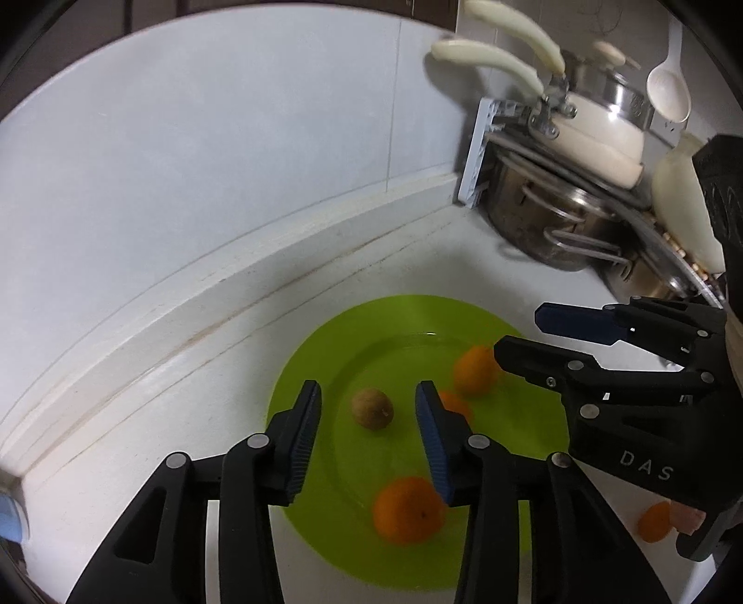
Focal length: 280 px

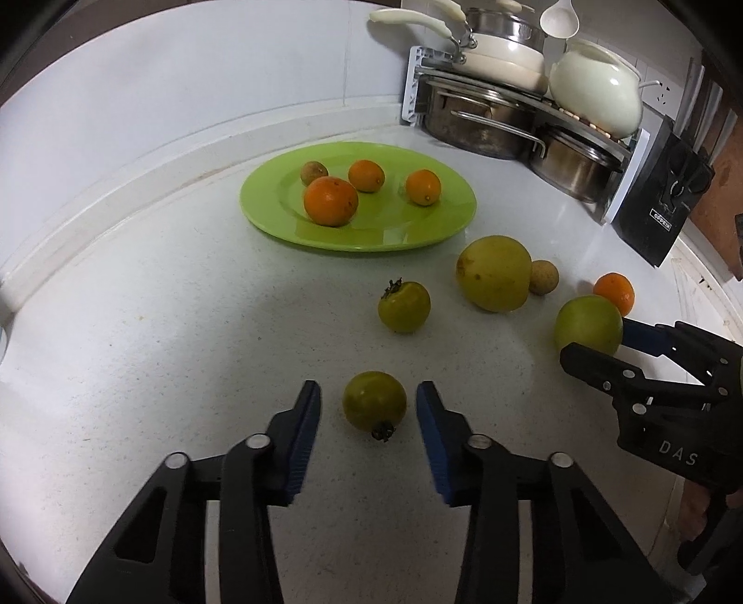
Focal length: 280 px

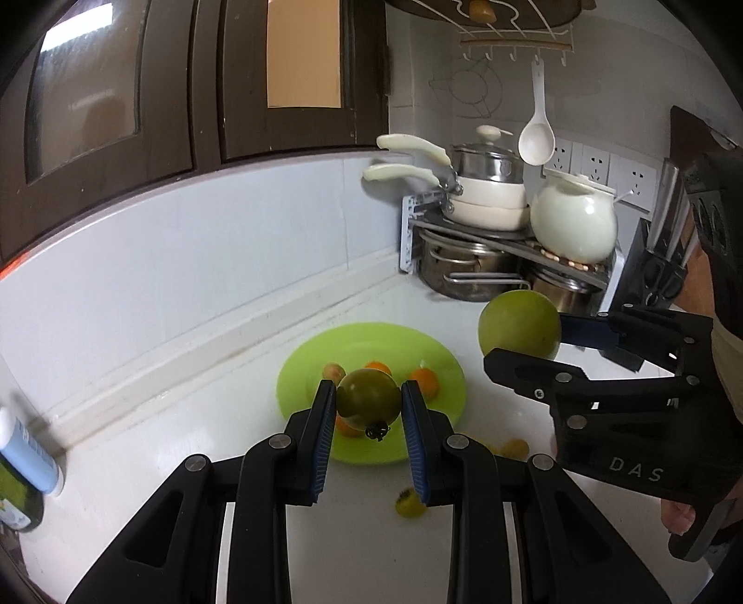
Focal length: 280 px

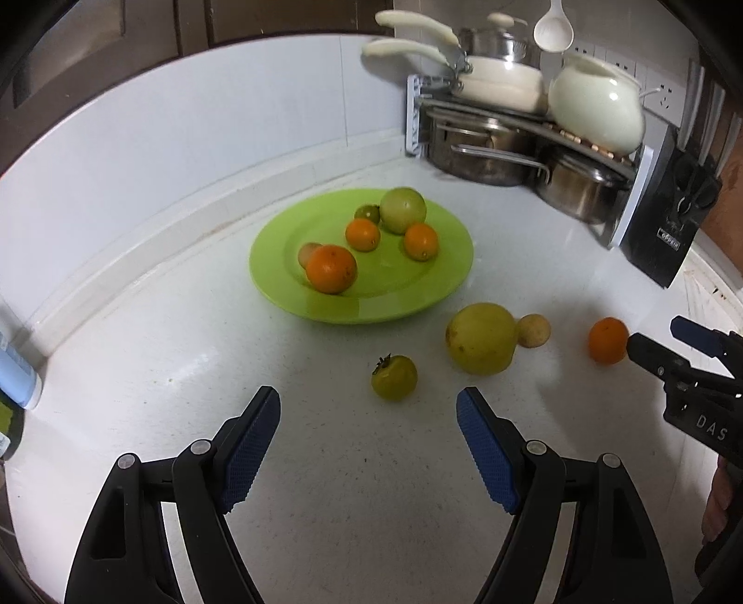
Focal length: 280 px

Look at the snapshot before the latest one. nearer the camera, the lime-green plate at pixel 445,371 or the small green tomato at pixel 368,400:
the small green tomato
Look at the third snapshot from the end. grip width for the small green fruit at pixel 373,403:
0.029 meters
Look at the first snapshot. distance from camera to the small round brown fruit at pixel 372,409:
0.170 meters
